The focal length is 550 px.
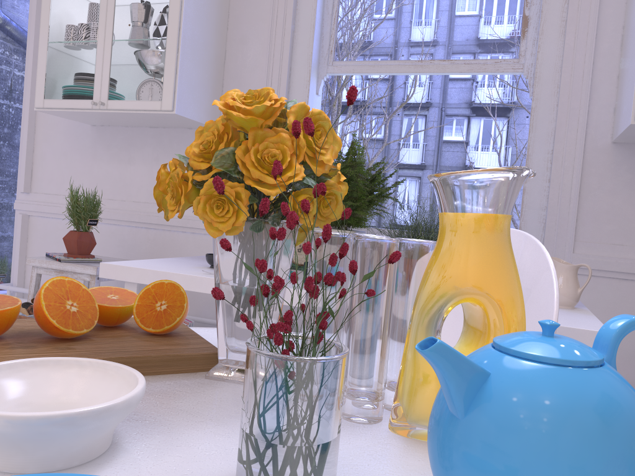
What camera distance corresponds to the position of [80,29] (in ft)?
8.57

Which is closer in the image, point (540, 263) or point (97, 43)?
point (540, 263)

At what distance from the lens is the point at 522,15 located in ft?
8.06

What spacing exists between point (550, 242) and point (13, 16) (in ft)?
13.0

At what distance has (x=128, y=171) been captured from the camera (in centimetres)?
300

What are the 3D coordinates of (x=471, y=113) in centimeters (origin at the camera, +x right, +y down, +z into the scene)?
(157, -128, 561)

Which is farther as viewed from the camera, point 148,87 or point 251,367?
point 148,87

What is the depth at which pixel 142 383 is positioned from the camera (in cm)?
45

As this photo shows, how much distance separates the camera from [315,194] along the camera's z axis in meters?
0.45

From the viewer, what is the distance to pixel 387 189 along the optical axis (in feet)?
6.71

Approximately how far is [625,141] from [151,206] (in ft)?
7.38

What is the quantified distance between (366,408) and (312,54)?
239cm

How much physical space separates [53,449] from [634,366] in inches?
91.8

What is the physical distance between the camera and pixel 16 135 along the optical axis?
161 inches

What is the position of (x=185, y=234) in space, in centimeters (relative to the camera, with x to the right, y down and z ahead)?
(-69, -2, 288)

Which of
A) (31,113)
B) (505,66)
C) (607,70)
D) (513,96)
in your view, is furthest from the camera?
(513,96)

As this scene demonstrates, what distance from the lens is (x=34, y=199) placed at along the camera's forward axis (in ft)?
10.6

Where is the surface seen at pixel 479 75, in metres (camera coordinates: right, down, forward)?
(1.65, -1.65, 5.59)

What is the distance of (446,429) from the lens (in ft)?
1.11

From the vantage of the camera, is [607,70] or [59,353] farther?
[607,70]

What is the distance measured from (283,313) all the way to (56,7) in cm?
185

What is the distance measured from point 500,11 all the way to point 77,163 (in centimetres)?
235

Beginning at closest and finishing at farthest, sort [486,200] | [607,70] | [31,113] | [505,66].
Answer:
[486,200]
[607,70]
[505,66]
[31,113]
